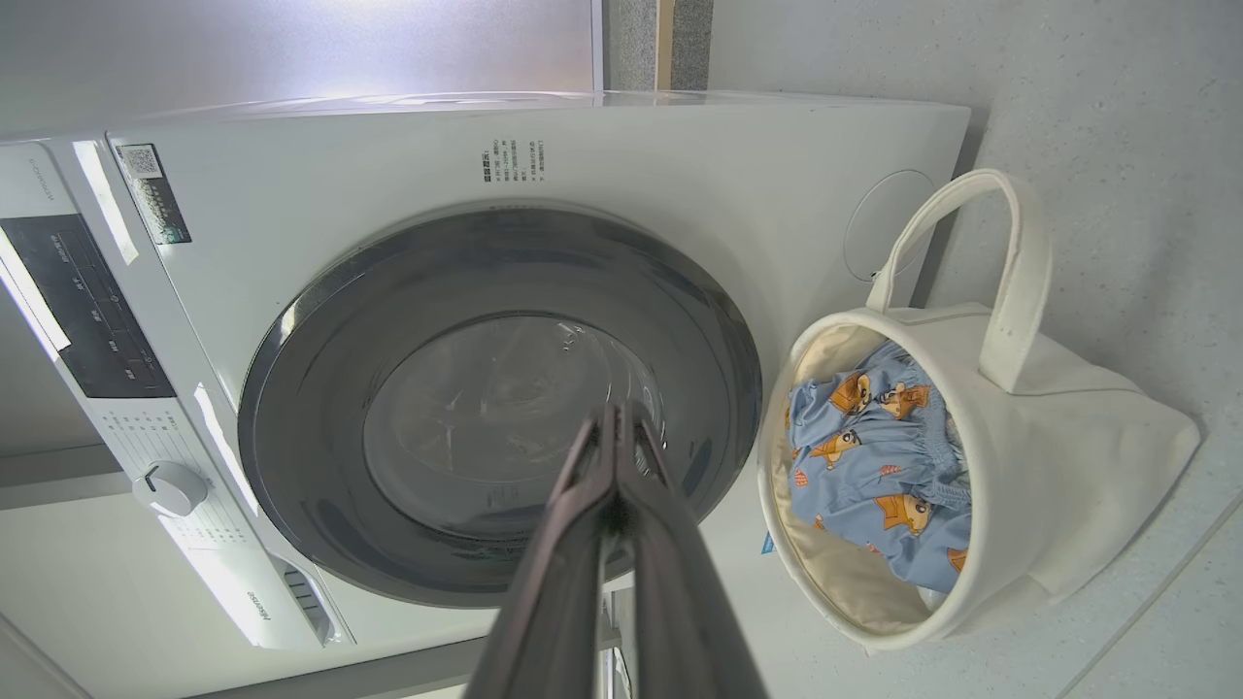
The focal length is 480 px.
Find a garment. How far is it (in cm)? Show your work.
Location: (878, 483)
Endpoints: (873, 350), (883, 556)
Size in pixels = √((883 - 873)² + (556 - 350)²) = 206 px
True size ≈ 18.4 cm
Depth = focal length × true size / size in pixels = 480 × 18.4 / 206 = 42.9 cm
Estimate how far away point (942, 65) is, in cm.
49.4
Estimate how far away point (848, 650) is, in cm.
78.0
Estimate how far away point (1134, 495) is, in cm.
31.0
